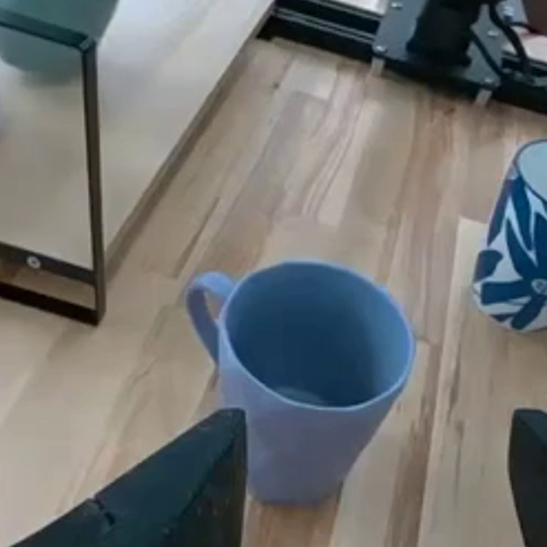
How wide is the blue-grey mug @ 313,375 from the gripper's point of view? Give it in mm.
Maybe 93 millimetres.

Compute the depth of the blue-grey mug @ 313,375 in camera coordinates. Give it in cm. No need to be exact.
Somewhere near 39 centimetres.

